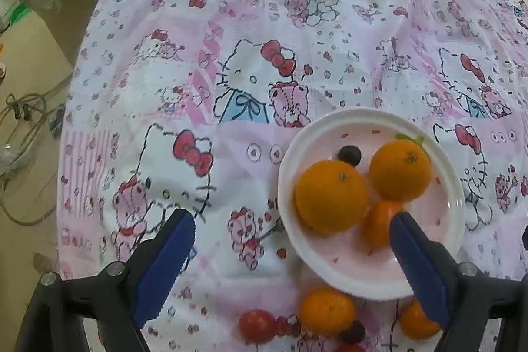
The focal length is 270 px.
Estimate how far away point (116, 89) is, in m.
0.266
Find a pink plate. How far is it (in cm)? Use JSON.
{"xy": [338, 259], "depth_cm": 21.6}
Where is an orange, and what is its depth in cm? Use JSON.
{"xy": [331, 196], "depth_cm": 20.2}
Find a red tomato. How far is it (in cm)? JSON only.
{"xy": [257, 324], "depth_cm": 16.8}
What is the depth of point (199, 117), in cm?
25.7
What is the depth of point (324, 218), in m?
0.204
